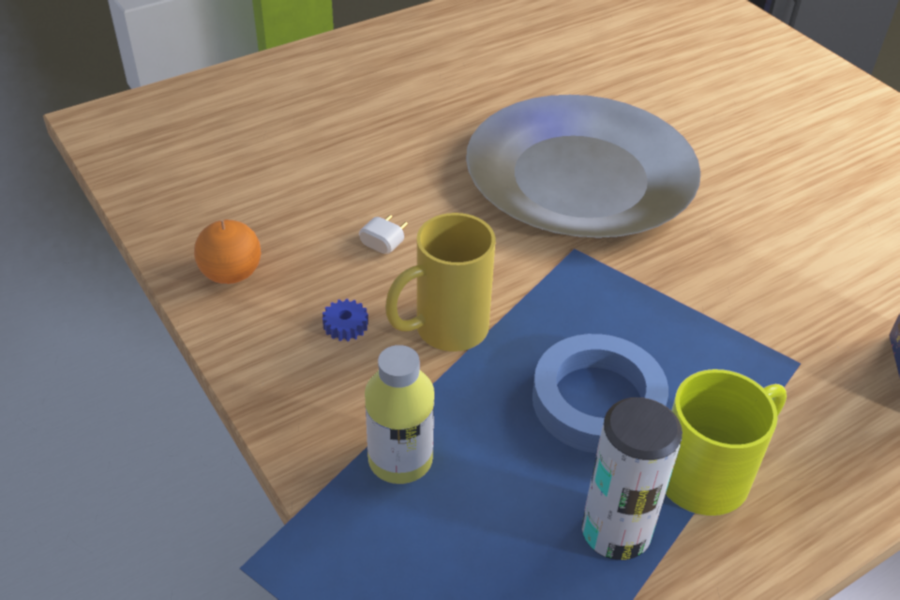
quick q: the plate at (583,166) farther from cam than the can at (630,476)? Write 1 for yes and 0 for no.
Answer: 1
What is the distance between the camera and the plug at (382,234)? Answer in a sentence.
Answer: The distance between the lens and the plug at (382,234) is 38.6 inches.
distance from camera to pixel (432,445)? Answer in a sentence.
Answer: The distance from the camera to pixel (432,445) is 31.7 inches.
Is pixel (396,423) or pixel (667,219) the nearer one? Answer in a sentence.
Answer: Looking at pixel (396,423) and pixel (667,219), what sits nearer the lens is pixel (396,423).
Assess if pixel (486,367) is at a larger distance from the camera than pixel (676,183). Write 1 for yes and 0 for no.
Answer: 0
